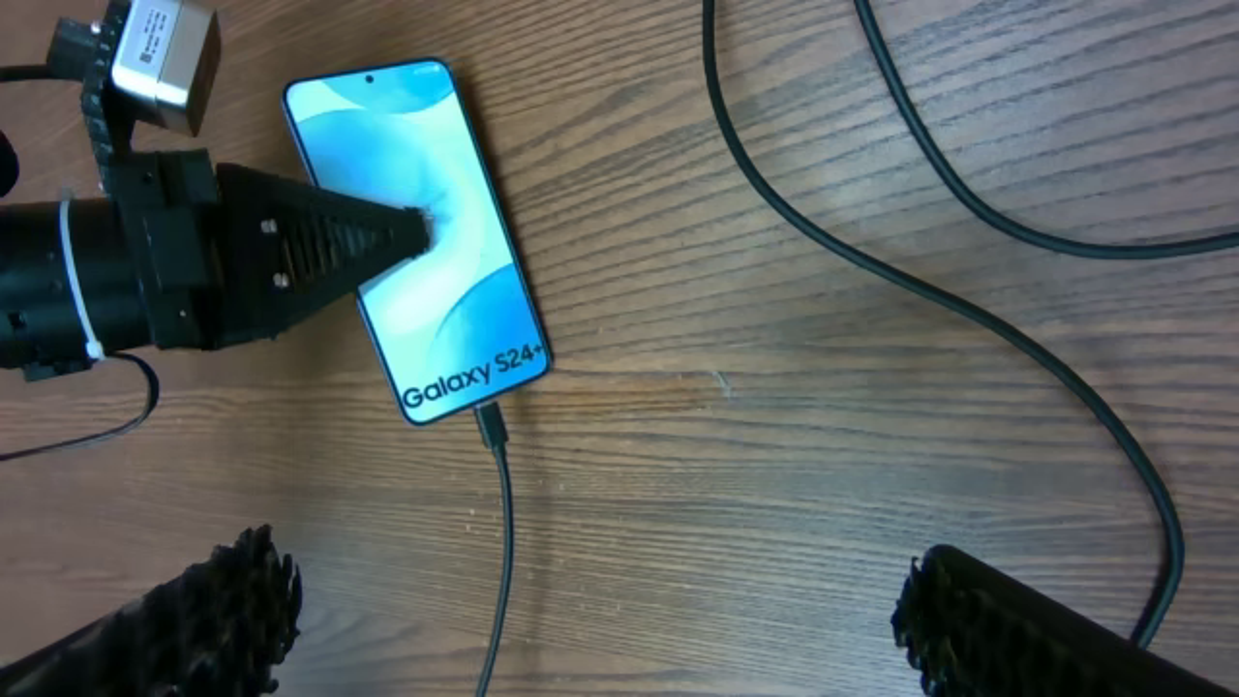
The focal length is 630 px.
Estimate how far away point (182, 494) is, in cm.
48.8
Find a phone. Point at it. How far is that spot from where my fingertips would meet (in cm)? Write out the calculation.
Where the fingertips would meet: pixel (612, 577), depth ≈ 9.5 cm
Phone: pixel (380, 124), depth ≈ 28.0 cm
Forward = object depth - fingertip depth = 28.0 - 9.5 = 18.5 cm
Right of the fingertips ≈ -10.4 cm
Down from the fingertips ≈ -13.4 cm
Straight-line distance = sqrt(forward^2 + right^2 + down^2) = sqrt(18.5^2 + (-10.4)^2 + (-13.4)^2) = 25.1 cm
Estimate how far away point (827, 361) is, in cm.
26.2
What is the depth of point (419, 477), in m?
0.37
